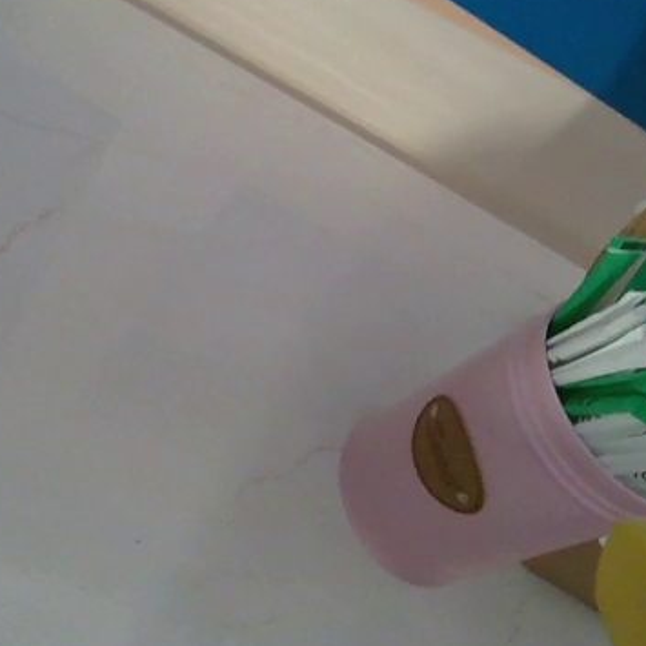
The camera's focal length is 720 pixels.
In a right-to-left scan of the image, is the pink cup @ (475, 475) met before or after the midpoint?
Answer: before
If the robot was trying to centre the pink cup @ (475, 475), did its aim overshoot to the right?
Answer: no
